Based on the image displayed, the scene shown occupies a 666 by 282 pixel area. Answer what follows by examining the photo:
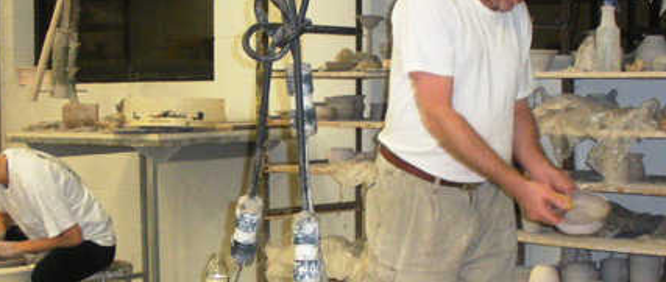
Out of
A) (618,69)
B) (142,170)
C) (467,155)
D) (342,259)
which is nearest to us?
(467,155)

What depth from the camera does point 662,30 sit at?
149 inches

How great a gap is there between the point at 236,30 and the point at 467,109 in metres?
2.83

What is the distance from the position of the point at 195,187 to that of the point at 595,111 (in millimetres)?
2454

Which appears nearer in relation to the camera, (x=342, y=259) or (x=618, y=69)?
(x=618, y=69)

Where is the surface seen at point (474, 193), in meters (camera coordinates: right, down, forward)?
(0.33, 0.12, 2.41)

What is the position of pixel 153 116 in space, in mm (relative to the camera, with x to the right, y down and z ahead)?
(-765, -106, 4440)

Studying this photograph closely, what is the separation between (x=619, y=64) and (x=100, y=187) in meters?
3.38

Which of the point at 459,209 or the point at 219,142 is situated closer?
the point at 459,209

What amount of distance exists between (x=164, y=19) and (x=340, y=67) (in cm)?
177

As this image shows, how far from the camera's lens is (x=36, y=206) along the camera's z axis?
4.03 m

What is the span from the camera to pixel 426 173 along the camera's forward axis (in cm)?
238

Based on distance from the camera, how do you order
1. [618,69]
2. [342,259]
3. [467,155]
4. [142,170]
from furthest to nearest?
[142,170] > [342,259] > [618,69] > [467,155]

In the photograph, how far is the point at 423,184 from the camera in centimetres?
238

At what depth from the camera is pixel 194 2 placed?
5.34 metres

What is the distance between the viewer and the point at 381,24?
178 inches

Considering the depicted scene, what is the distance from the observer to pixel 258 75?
4.12 meters

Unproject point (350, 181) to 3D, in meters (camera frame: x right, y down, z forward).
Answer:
(0.07, 0.16, 3.99)

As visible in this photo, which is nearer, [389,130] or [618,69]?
[389,130]

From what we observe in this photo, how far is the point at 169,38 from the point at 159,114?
1.15 metres

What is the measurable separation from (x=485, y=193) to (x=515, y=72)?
0.30 meters

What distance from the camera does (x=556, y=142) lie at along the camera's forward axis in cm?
355

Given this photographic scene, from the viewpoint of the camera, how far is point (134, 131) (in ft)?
14.4
